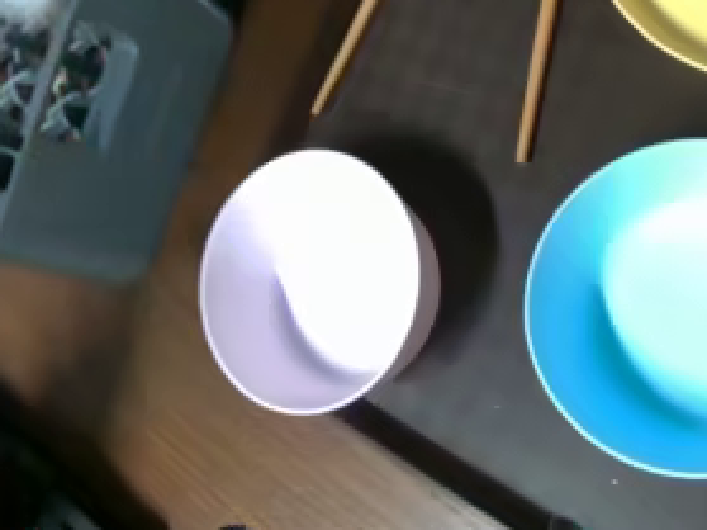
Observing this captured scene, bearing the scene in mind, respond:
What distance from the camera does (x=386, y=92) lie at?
0.42m

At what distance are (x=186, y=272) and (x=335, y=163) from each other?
0.14m

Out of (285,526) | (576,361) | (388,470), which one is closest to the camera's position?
(576,361)

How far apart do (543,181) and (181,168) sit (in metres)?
0.22

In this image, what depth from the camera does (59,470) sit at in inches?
19.41

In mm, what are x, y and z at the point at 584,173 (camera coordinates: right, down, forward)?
(101, -40, 357)

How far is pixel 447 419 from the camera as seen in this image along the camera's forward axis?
37.7 centimetres

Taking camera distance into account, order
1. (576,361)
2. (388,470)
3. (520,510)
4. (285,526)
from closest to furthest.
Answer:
(576,361)
(520,510)
(388,470)
(285,526)

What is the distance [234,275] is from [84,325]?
15.6 centimetres

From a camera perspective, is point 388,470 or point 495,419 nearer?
point 495,419

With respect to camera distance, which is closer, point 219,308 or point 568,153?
point 568,153

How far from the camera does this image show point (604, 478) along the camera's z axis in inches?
13.24

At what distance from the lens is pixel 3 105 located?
0.56 meters

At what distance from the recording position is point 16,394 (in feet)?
1.78

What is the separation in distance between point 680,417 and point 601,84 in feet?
0.48

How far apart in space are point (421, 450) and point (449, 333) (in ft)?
0.18

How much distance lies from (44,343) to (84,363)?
0.04 m

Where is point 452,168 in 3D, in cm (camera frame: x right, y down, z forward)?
(4.7, -4.5, 39.2)

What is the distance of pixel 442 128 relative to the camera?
397 mm

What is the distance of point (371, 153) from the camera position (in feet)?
1.37

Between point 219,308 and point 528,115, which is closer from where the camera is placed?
point 528,115

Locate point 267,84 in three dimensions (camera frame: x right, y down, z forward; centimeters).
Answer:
(-4.7, -9.9, 46.1)

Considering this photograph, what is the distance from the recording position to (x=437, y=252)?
0.39 metres
